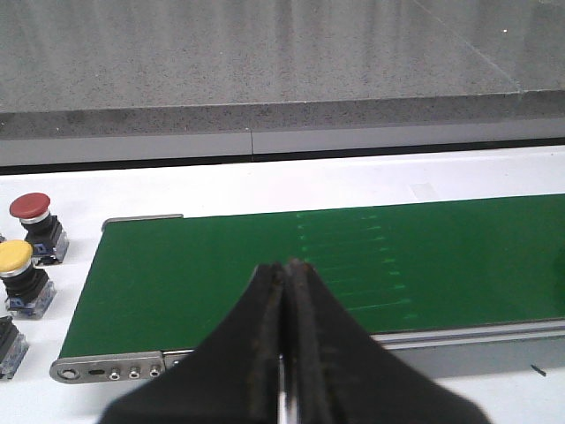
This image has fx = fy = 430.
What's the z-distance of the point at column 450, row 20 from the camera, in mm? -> The depth is 862 mm.
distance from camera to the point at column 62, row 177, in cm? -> I'd say 61.2 cm.
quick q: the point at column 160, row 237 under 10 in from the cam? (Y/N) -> N
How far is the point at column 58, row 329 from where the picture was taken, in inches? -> Estimated at 16.4 in.
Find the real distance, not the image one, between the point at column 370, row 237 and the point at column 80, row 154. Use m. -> About 0.432 m.
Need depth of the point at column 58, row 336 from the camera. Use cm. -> 41.1 cm from the camera.
